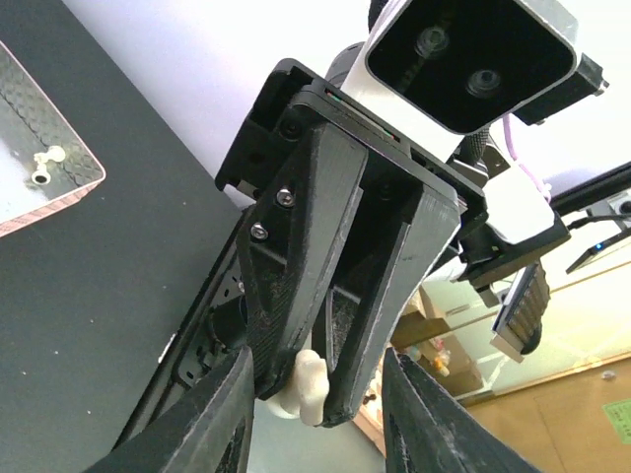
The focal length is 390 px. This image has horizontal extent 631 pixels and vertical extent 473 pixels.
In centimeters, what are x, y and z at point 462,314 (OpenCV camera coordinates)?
(129.3, 67.1, 340.3)

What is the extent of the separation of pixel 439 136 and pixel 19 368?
36.4 cm

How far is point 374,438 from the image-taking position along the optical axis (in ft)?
2.39

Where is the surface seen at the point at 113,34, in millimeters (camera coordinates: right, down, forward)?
(-330, -332, 620)

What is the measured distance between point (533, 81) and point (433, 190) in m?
0.04

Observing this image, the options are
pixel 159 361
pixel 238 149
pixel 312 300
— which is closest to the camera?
pixel 312 300

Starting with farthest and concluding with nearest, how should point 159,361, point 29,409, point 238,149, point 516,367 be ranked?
point 516,367 → point 159,361 → point 29,409 → point 238,149

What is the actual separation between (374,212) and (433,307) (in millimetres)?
3511

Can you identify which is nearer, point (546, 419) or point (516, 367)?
point (546, 419)

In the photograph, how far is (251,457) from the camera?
0.48 m

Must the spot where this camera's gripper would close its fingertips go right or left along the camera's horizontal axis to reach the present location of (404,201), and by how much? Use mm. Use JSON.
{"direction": "right", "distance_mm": 31}

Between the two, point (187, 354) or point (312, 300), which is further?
point (187, 354)

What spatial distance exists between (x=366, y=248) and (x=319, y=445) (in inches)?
22.06

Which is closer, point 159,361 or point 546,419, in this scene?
point 159,361

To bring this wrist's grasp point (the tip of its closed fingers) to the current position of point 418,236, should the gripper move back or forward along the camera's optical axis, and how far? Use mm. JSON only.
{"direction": "forward", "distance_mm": 29}

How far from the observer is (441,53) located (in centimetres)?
10.0

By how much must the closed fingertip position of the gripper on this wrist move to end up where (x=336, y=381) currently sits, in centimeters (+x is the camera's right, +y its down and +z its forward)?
(0.5, 0.6, 1.0)

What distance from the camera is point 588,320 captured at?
329.2 cm

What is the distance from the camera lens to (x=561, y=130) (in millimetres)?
629

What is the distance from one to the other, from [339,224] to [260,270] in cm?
3.9

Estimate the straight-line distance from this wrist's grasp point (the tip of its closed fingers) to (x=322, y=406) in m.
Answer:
0.01

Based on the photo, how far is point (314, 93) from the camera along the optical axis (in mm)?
129

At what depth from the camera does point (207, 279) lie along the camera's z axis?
21.82 inches

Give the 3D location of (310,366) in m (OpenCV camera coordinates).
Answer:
(-0.002, 0.031, 0.094)

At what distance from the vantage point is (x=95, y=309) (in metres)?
0.39

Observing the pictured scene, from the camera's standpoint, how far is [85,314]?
0.38 metres

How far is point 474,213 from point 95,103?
1.792 feet
